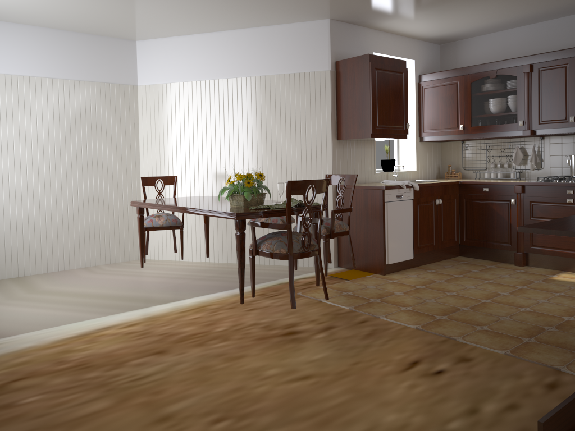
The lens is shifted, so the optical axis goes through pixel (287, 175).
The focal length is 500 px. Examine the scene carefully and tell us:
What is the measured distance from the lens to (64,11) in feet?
14.6

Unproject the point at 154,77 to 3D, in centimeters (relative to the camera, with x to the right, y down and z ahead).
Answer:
(-148, -109, 550)

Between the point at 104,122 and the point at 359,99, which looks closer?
the point at 359,99

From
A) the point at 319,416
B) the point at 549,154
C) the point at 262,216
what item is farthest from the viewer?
the point at 549,154

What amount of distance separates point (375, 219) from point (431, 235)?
78 centimetres

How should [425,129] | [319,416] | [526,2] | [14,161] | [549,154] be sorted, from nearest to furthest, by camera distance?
[319,416], [526,2], [14,161], [549,154], [425,129]

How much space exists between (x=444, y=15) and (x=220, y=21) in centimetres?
219

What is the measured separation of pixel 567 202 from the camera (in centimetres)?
445

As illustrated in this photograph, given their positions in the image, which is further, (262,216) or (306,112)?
(306,112)

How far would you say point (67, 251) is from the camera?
5086 millimetres

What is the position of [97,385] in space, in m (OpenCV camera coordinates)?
(-0.91, 1.01, 2.38)

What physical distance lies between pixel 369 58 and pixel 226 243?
7.85 feet

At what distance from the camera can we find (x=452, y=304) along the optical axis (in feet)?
11.7

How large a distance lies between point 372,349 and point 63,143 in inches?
150

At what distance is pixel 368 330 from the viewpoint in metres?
3.08

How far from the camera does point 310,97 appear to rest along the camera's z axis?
4.93 meters

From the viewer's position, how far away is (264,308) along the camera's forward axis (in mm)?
3575

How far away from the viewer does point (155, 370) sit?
254 centimetres

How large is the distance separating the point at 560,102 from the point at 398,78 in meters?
1.48

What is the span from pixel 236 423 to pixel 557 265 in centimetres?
371

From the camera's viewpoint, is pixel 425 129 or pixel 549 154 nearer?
pixel 549 154

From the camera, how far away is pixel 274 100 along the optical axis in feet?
16.6

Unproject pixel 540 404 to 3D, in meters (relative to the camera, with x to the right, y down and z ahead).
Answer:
(1.07, 0.97, 2.11)
